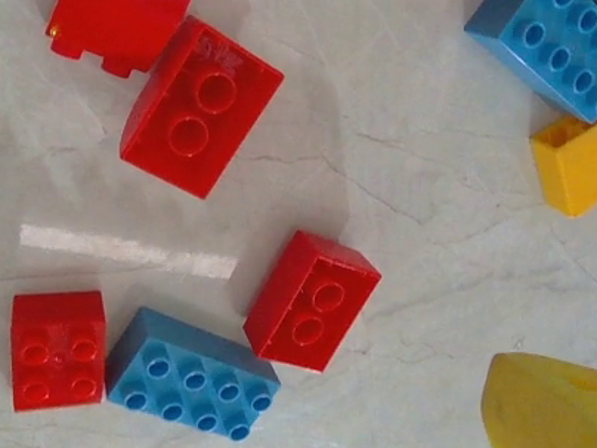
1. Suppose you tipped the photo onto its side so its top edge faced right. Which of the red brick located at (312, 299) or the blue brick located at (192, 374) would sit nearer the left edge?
The blue brick.
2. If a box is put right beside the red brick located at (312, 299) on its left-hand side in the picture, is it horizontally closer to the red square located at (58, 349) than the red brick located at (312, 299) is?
Yes.
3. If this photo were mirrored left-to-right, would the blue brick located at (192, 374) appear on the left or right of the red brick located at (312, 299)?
Right.
